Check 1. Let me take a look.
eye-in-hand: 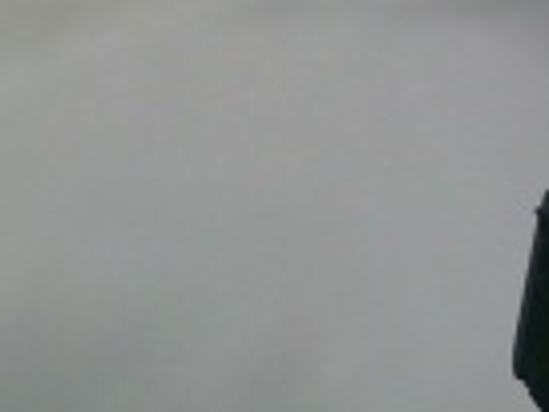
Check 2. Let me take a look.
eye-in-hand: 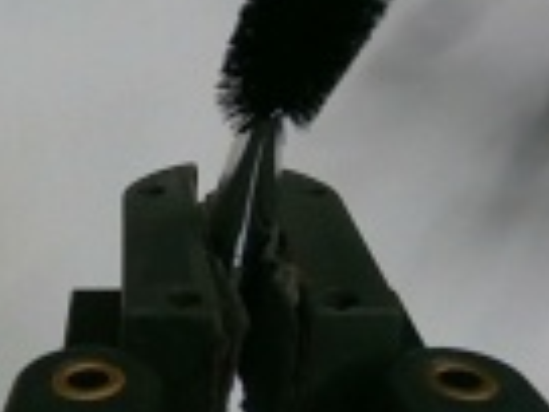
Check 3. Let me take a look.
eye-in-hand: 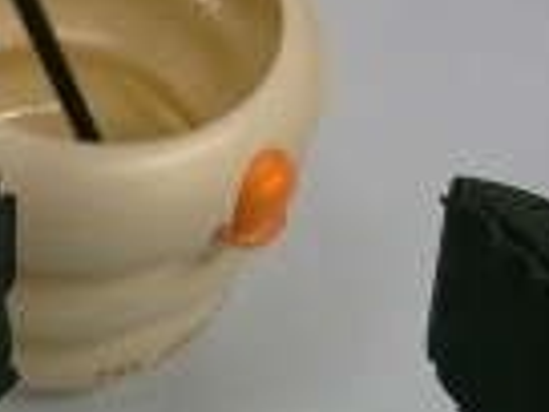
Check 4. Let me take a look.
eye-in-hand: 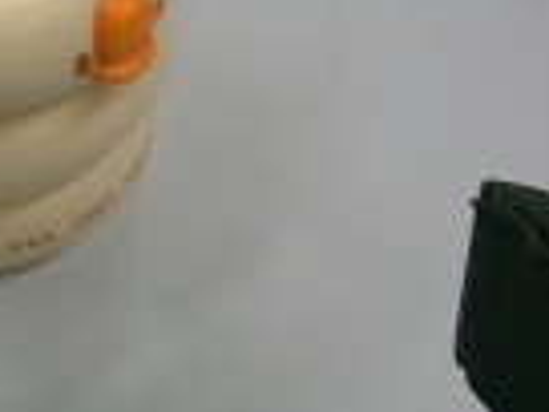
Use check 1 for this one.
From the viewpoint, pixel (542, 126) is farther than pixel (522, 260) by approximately 4 cm.
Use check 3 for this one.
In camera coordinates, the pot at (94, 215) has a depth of 15 cm.
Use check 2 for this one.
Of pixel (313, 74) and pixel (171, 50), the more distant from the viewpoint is pixel (171, 50).
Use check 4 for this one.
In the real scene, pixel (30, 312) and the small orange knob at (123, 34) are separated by 9 cm, point to point.
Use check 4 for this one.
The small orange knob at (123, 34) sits 17 cm from the camera.
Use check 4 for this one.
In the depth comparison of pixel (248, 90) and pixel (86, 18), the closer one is pixel (86, 18).
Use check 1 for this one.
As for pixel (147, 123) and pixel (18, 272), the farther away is pixel (147, 123).
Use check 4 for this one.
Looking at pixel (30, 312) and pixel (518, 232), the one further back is pixel (30, 312).
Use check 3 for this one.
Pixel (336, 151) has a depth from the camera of 29 cm.
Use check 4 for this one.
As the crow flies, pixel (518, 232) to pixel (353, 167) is 19 cm.
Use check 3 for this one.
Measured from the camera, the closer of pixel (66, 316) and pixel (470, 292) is pixel (470, 292).
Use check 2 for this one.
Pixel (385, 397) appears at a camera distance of 8 cm.
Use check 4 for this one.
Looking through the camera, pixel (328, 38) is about 30 cm away.
